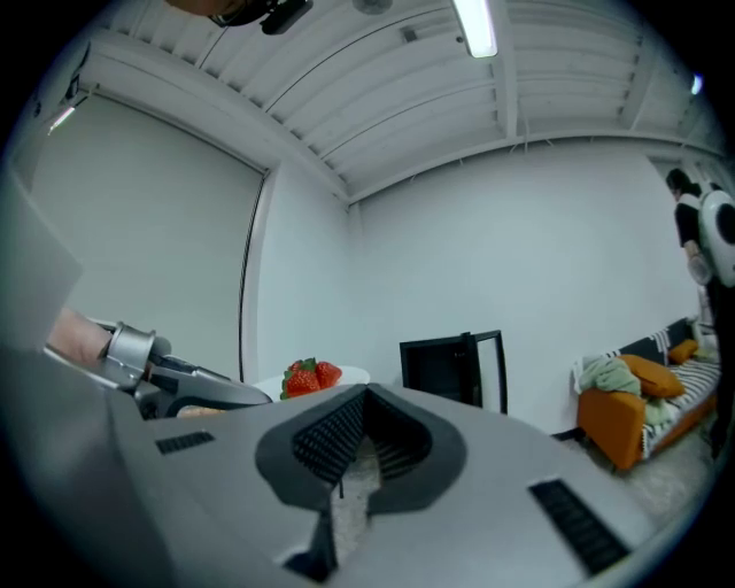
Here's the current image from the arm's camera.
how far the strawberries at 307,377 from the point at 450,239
164 centimeters
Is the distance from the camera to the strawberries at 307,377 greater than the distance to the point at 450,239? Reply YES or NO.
NO
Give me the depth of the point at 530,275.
110 centimeters
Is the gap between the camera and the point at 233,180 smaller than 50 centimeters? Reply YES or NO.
NO
